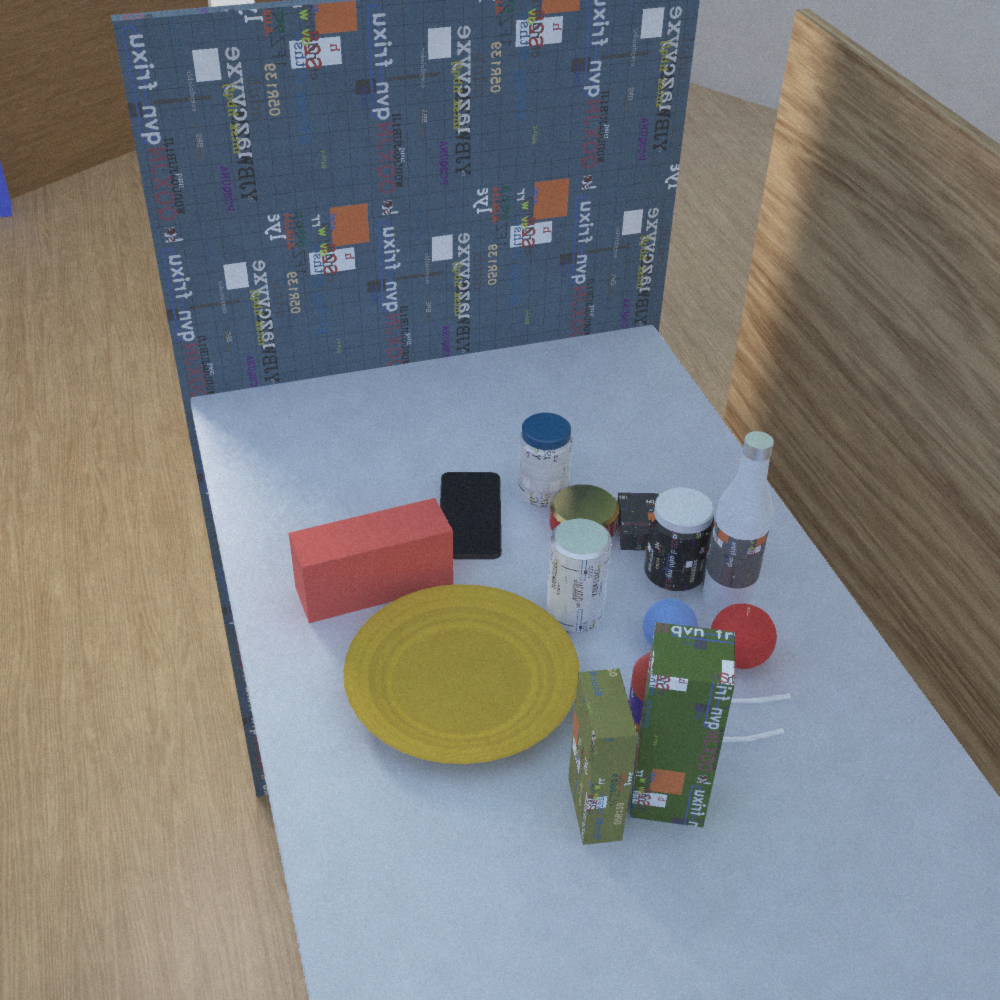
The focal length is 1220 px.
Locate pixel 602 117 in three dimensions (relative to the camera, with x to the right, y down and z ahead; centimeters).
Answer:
(13.7, -51.0, 162.7)

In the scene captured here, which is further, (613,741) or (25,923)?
(25,923)

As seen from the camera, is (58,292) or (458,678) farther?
(58,292)

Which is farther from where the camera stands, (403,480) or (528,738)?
(403,480)

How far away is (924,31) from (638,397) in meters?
3.210

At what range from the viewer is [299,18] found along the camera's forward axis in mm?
1428

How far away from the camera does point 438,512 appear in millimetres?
1404

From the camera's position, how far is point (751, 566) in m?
1.370

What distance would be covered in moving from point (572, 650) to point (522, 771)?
15.7 cm

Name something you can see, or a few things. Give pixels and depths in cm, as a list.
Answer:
- block (371, 559): 136.3 cm
- phone (473, 513): 152.6 cm

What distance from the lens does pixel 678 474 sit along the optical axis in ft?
5.266

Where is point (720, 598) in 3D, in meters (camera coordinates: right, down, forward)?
(0.254, 0.113, 1.406)

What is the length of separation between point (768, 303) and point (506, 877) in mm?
1043

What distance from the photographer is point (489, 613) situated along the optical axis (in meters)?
1.391

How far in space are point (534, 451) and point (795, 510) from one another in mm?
583

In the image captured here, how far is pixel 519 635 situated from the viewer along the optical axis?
4.497ft

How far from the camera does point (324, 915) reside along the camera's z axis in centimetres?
111.6

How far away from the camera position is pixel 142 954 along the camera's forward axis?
6.814 feet
